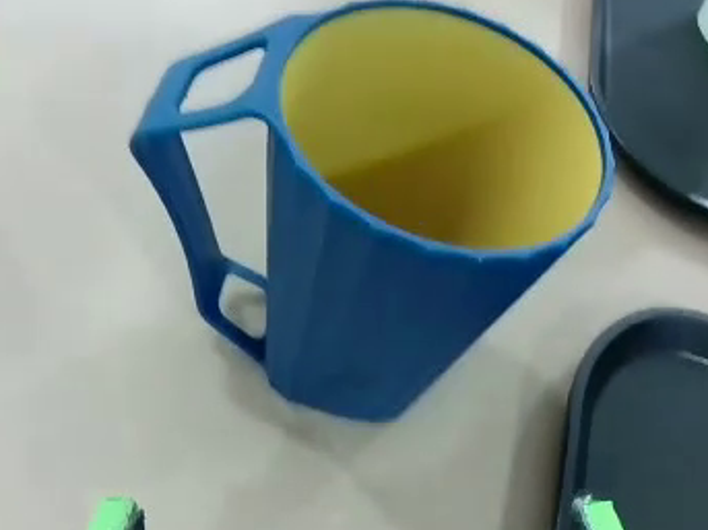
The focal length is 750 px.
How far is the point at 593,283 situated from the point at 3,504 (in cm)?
23.6

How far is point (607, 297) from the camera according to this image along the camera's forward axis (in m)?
0.294

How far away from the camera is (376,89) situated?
19.7 cm

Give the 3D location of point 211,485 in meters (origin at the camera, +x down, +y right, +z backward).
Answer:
(0.068, -0.045, -0.222)

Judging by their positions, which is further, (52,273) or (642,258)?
(642,258)

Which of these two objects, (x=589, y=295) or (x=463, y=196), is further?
(x=589, y=295)

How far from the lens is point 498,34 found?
180mm

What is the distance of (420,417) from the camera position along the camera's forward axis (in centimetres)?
24.9

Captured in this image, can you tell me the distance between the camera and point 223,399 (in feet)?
0.782

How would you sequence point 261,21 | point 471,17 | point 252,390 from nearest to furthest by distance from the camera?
1. point 471,17
2. point 252,390
3. point 261,21

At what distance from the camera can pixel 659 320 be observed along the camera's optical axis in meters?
0.275

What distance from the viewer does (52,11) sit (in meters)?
0.318

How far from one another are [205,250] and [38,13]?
187 mm

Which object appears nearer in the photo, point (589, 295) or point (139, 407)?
point (139, 407)

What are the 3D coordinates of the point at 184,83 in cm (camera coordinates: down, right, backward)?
(-4.3, -4.0, -17.1)

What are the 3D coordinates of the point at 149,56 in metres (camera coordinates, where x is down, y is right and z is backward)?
(-0.093, -0.090, -0.314)

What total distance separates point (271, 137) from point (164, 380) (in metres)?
0.117

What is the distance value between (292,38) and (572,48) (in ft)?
0.864

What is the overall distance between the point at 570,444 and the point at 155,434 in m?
0.137

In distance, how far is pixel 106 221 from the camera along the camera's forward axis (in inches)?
10.43

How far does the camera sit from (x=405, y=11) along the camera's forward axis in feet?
0.579

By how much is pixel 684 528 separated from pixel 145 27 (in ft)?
1.015

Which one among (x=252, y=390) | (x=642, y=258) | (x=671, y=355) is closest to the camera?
(x=252, y=390)
